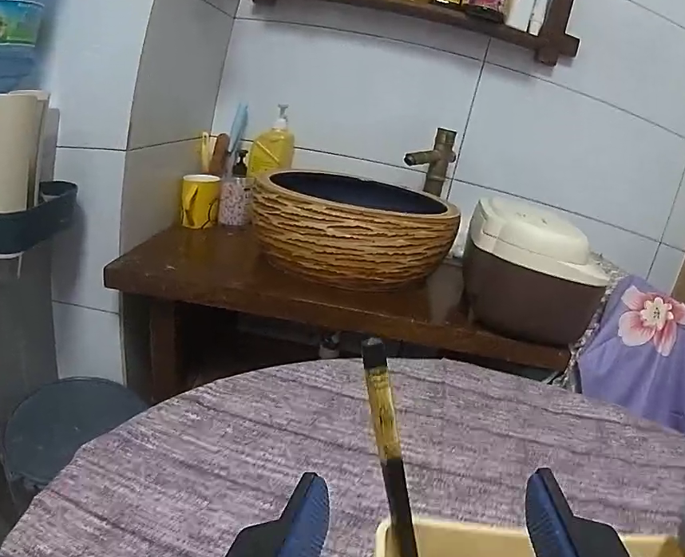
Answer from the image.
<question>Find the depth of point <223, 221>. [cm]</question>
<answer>104.6 cm or so.</answer>
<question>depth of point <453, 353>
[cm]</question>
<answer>About 75.3 cm.</answer>
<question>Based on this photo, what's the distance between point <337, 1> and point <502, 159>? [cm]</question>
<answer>Straight line: 53.7 cm.</answer>
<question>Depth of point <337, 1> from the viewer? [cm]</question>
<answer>The camera is 98.5 cm from point <337, 1>.</answer>
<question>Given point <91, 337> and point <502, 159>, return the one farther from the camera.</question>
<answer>That would be point <502, 159>.</answer>
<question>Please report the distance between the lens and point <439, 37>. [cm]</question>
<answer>That's 101.8 cm.</answer>
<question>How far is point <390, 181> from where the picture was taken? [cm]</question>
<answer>Around 113.6 cm.</answer>
